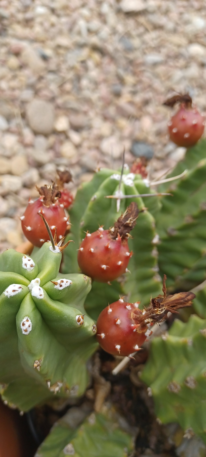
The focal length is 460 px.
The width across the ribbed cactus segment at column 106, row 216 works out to 4.9 centimetres.
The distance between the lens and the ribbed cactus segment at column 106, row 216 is 20.3 centimetres.
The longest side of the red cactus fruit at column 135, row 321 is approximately 3.9 centimetres.
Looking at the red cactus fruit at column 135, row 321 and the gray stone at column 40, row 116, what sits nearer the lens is the red cactus fruit.
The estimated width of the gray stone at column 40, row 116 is 2.9 centimetres.
